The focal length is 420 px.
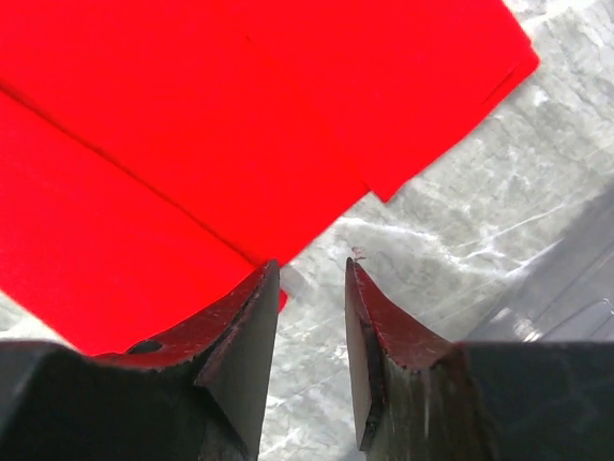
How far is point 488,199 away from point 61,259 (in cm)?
21.9

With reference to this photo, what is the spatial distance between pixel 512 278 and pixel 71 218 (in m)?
0.233

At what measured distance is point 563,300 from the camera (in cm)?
24.1

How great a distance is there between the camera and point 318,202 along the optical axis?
0.212 metres

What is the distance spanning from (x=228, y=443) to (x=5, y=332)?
194mm

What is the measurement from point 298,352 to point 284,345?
0.039ft

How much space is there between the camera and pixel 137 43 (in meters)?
0.187

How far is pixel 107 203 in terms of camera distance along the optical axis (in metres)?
0.204

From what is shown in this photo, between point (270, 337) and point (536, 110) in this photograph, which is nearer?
point (270, 337)

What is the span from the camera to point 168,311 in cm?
22.1

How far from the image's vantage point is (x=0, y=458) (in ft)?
0.100

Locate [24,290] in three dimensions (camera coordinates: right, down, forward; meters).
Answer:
(-0.138, 0.029, 0.211)

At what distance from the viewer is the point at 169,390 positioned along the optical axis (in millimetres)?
50

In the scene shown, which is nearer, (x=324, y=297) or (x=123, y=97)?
(x=123, y=97)

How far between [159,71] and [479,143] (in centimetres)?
16.0

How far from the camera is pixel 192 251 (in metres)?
0.213

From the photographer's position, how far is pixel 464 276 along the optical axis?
23.1 cm

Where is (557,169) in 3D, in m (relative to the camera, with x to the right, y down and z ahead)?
(0.136, -0.033, 0.220)

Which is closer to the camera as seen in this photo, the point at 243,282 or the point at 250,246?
the point at 243,282

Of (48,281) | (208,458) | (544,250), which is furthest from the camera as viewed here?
(544,250)

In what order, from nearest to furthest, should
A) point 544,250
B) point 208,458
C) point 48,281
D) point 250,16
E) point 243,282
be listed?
point 208,458 < point 243,282 < point 250,16 < point 48,281 < point 544,250

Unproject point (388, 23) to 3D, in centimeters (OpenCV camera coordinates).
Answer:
(3.8, -9.6, 19.1)

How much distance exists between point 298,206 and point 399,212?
0.053 metres
